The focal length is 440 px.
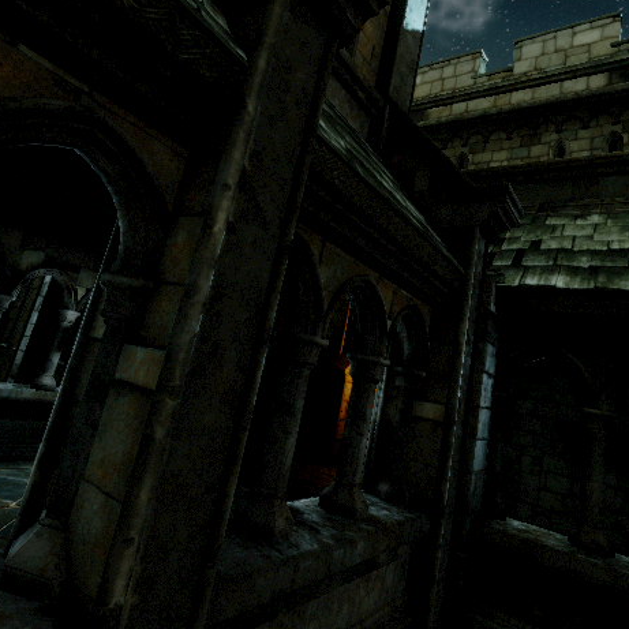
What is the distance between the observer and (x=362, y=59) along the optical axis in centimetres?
536

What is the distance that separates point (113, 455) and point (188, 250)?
2.86ft

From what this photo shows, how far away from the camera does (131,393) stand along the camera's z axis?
1875mm

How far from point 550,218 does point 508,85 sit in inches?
245

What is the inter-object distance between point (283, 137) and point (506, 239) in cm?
430

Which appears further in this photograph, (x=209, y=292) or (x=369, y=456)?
(x=369, y=456)

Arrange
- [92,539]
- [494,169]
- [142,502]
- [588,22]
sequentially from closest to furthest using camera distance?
[142,502] < [92,539] < [494,169] < [588,22]

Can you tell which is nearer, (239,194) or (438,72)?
(239,194)

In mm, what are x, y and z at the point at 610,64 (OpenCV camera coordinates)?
(6300, -5315, 8551)

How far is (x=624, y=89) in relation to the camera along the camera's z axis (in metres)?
8.37

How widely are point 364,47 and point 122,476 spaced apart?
566 centimetres

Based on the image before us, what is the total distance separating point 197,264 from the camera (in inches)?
69.3

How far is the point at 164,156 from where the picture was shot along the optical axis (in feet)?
6.55

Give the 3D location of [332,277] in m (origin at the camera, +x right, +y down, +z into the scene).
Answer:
(0.13, -0.28, 3.14)

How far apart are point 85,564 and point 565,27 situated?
12.7m

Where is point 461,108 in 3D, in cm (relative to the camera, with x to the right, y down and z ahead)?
(376, -527, 1053)

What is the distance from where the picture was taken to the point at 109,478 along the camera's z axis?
1820 mm

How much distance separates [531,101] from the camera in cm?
950

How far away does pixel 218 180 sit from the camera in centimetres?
181

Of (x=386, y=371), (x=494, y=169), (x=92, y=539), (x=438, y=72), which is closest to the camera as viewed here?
(x=92, y=539)

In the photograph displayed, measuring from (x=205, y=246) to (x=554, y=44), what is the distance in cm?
1152

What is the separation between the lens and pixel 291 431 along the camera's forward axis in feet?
9.79
